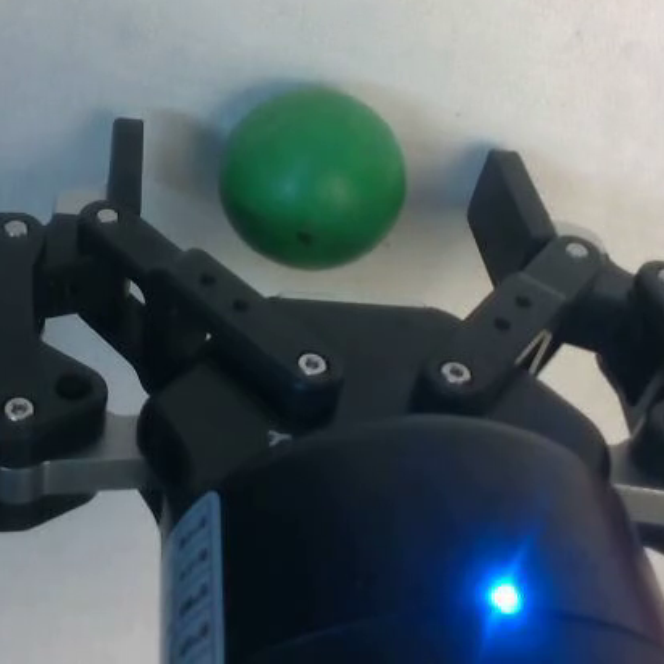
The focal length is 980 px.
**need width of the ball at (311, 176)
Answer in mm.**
Around 42 millimetres

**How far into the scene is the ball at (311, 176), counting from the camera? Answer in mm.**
Around 214 millimetres

